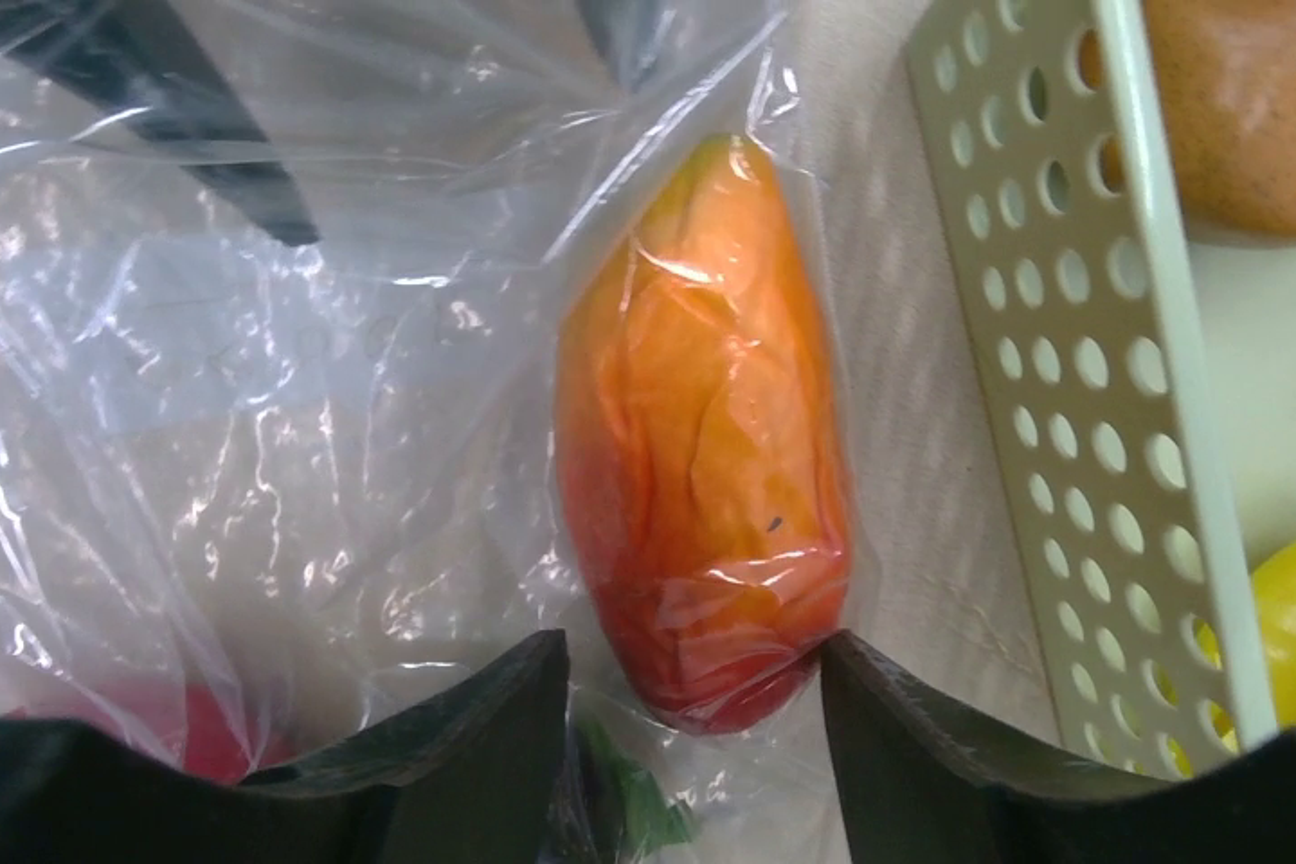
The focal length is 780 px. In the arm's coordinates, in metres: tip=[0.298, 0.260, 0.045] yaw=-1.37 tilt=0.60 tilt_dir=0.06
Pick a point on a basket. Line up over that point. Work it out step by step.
Basket: at (1070, 247)
Going straight down, the gripper lands at: (687, 634)
Gap right in the picture ≈ 0.061 m
Gap up in the picture ≈ 0.069 m
Picture right, in the arm's axes = (cos(yaw), sin(yaw)) = (cos(-1.37), sin(-1.37)) = (0.199, -0.980)
Picture up, in the arm's axes = (-sin(yaw), cos(yaw)) = (0.980, 0.199)
Move = gap right × picture right + gap up × picture up = 0.061 × (0.199, -0.980) + 0.069 × (0.980, 0.199) = (0.080, -0.046) m
Goal = tip + move = (0.298, 0.260) + (0.080, -0.046) = (0.378, 0.214) m
Distance to move = √(0.080² + (-0.046)²) = 0.092 m
Lined up already (within 0.02 m)? 0.092 ≥ 0.02, so no
